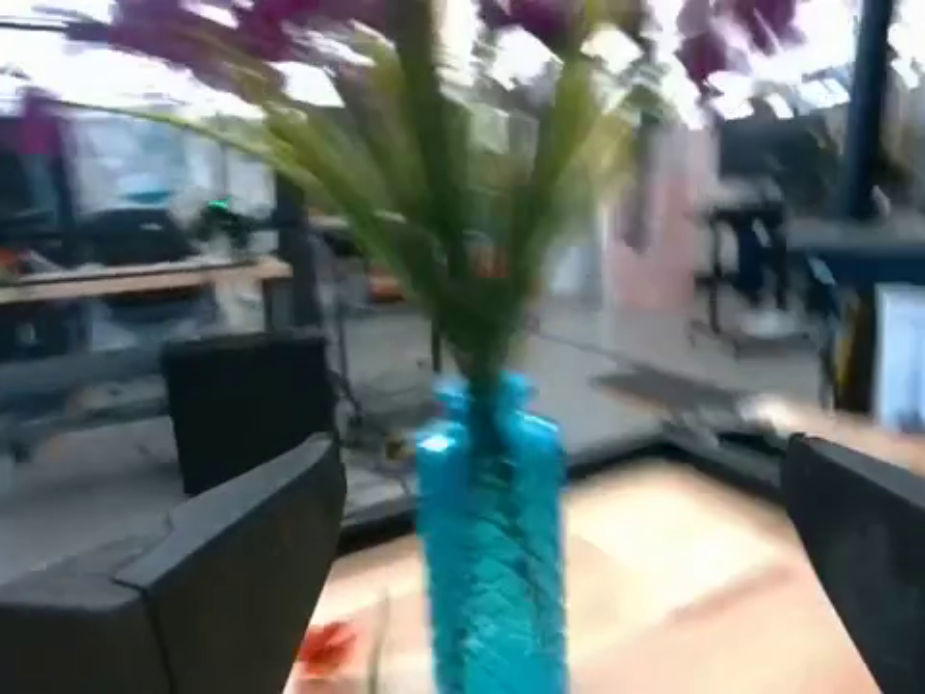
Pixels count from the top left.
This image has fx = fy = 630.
How far in the gripper's pointing direction does the blue vase at (490, 453) lie beyond the fingertips? Roughly is fine. Say it as you would aloud.

nine centimetres

State whether the blue vase at (490, 453) appears left or right of the gripper.

left

